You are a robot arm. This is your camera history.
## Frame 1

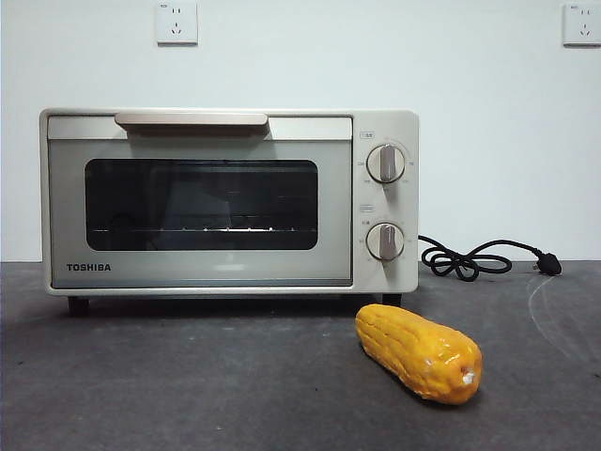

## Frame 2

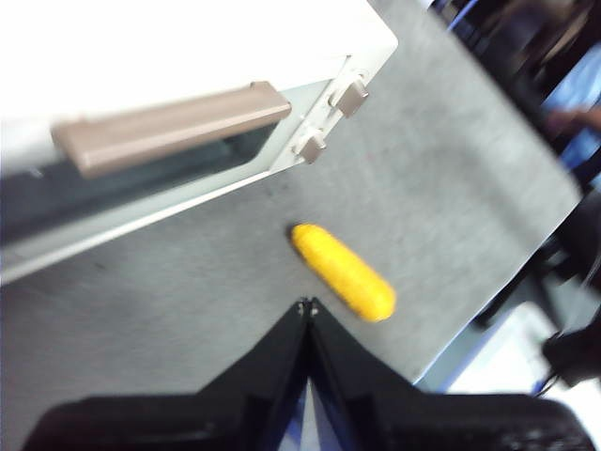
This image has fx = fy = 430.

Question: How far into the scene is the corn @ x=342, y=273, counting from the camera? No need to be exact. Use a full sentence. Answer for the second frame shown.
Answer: From the look of it, the corn @ x=342, y=273 is 44 centimetres from the camera.

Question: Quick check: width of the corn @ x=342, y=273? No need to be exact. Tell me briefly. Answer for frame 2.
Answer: The corn @ x=342, y=273 has a width of 5 centimetres.

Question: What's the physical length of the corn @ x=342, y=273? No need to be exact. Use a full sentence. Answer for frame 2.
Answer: Measured along its longest side, the corn @ x=342, y=273 is about 14 centimetres.

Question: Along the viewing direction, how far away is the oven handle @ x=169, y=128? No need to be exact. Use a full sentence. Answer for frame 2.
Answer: The distance between the camera and the oven handle @ x=169, y=128 comes out to 22 centimetres.

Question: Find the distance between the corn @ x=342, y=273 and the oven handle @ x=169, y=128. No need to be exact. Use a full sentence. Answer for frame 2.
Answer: The actual distance between the corn @ x=342, y=273 and the oven handle @ x=169, y=128 is close to 27 centimetres.

